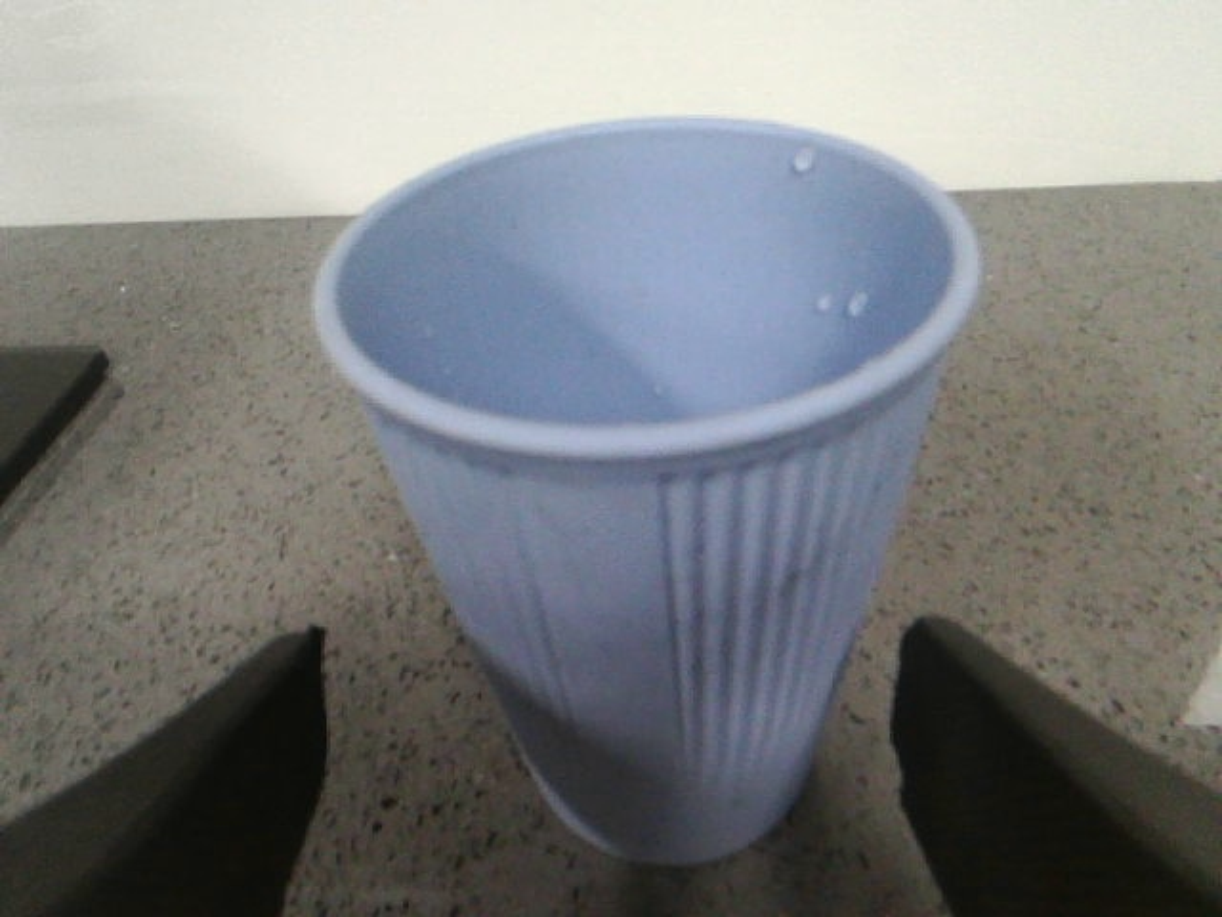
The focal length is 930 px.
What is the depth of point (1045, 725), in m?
0.09
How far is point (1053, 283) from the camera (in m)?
0.33
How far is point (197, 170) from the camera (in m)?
0.39
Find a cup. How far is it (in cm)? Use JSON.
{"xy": [650, 478], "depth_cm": 9.7}
